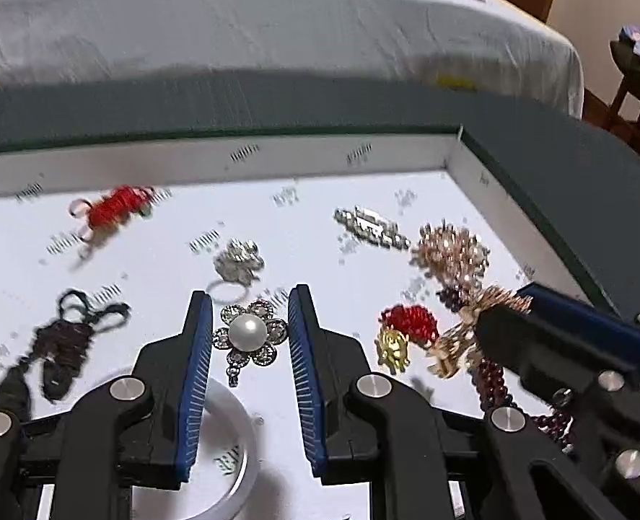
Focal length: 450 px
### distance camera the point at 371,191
~10.8 inches.

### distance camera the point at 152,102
~13.5 inches.

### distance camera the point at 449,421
~3.2 inches.

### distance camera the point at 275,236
~9.1 inches.

